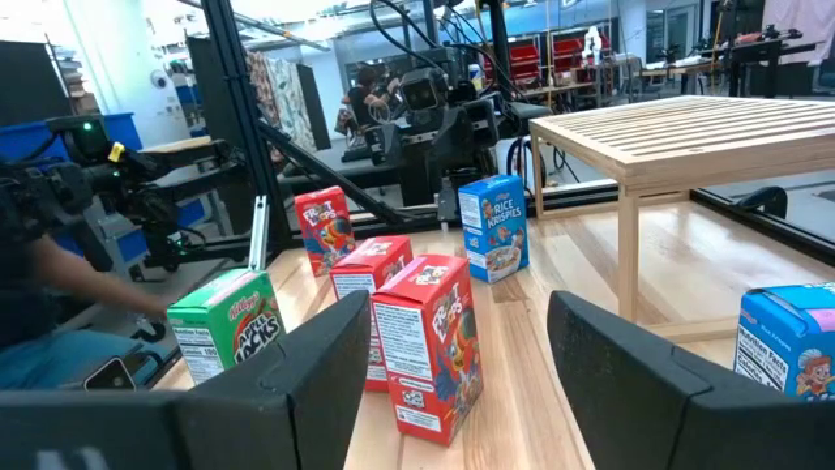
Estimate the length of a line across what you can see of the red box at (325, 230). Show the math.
True size ≈ 7.5 cm
Edge pixels: (303, 236), (350, 225)
Size in the image = √((350 - 303)² + (236 - 225)²) = 48 px
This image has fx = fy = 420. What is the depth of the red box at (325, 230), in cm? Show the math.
Depth = focal length · true size / size in the image = 420 · 7.5 / 48 = 65.6 cm
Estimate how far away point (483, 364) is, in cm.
37.9
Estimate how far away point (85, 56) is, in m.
3.28
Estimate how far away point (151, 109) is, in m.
3.80
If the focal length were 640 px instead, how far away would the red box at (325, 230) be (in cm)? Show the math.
Depth = focal length · true size / size in the image = 640 · 7.5 / 48 = 100.0 cm
